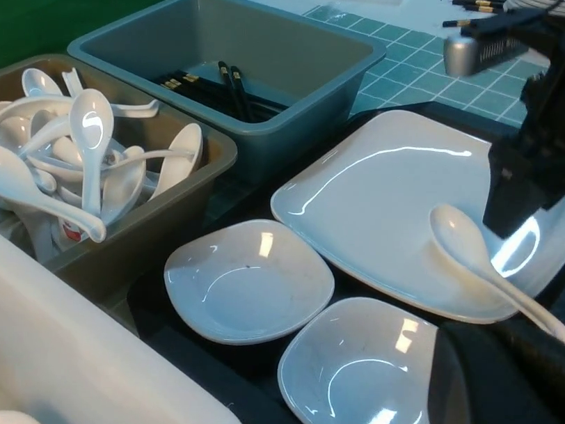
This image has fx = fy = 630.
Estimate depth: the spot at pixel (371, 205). Looks like 61.2 cm.
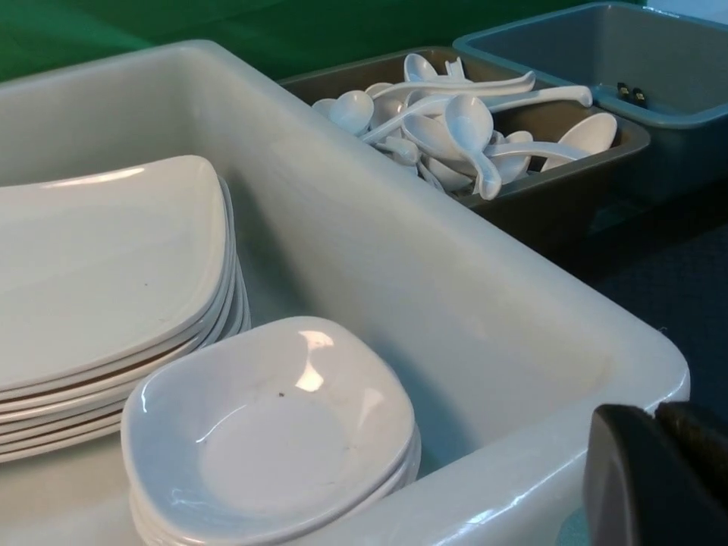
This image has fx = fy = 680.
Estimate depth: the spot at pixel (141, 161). Looks like 59.4 cm.
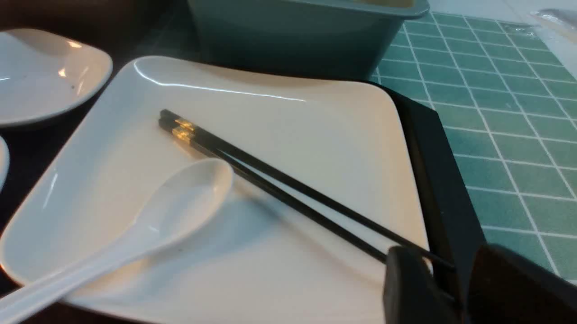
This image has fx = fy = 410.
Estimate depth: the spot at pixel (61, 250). Looks like 22.8 cm.
